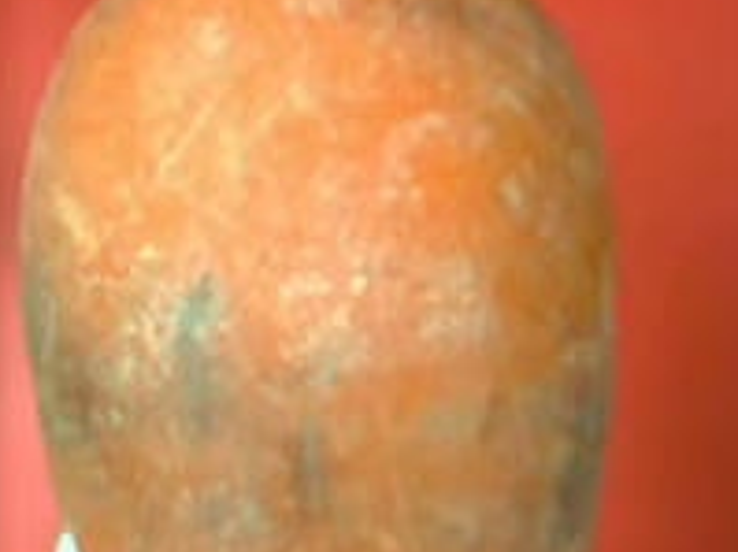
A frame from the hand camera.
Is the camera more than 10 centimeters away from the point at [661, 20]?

Yes

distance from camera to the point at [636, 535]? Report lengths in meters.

0.195 meters

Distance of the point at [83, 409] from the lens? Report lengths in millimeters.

63 millimeters

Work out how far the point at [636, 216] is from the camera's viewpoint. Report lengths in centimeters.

20.2 centimeters

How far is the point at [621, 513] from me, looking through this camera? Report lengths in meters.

0.196 meters

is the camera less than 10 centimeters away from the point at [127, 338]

Yes

